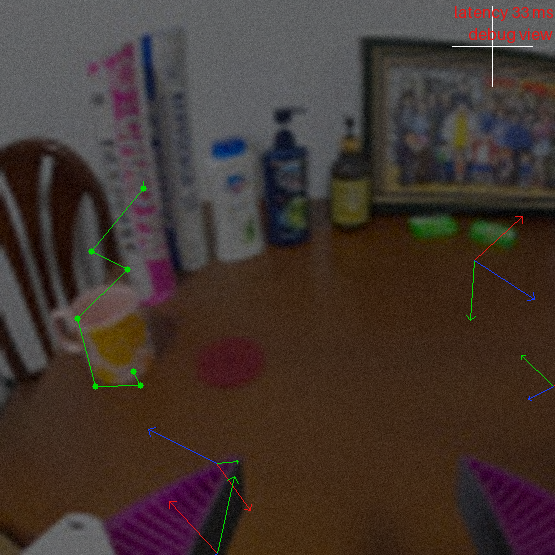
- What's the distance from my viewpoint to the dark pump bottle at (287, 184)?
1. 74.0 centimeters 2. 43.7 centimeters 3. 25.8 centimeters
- 1
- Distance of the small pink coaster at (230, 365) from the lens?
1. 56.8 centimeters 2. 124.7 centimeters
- 1
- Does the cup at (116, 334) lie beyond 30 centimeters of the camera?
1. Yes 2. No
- 1
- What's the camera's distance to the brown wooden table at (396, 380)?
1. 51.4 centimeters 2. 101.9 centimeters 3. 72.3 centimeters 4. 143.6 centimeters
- 1
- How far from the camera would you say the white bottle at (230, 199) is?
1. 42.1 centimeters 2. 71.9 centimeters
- 2
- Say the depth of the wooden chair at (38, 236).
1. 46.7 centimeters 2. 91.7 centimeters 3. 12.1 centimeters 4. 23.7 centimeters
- 2
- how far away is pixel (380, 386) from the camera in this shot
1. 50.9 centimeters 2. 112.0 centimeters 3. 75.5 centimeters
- 1
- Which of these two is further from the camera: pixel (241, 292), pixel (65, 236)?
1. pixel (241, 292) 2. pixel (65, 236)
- 2
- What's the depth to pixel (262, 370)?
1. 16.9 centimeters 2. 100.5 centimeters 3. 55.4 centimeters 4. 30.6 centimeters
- 3
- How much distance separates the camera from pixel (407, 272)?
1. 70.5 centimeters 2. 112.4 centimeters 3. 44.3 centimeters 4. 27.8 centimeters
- 1
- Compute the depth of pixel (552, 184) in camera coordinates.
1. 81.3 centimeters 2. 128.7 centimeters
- 1
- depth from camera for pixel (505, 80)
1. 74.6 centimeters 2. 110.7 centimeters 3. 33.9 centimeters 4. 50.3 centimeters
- 1
